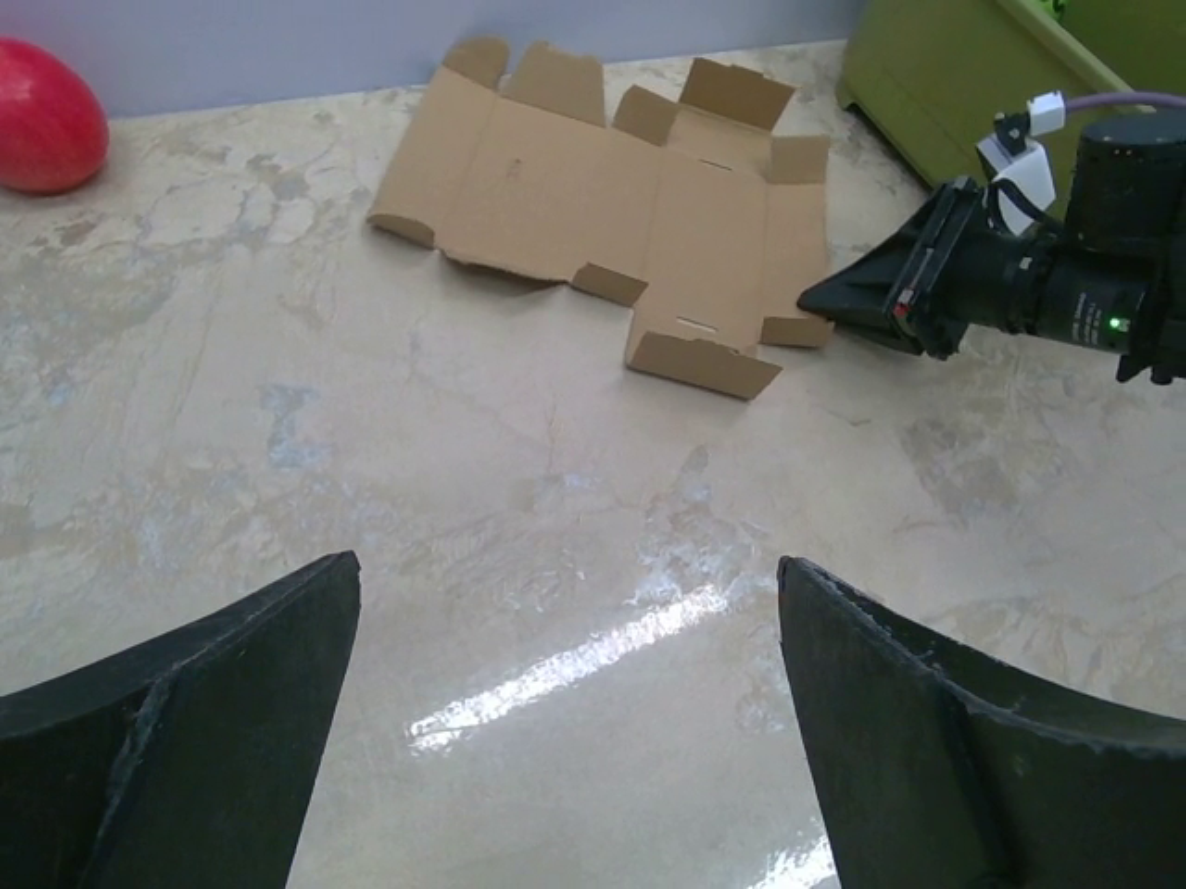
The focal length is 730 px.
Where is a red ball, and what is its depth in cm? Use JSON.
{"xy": [50, 115], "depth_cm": 39.6}
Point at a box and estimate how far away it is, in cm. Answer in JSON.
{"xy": [681, 213], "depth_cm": 55.7}
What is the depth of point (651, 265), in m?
0.523
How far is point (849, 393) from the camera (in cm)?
51.0
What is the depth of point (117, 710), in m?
0.074
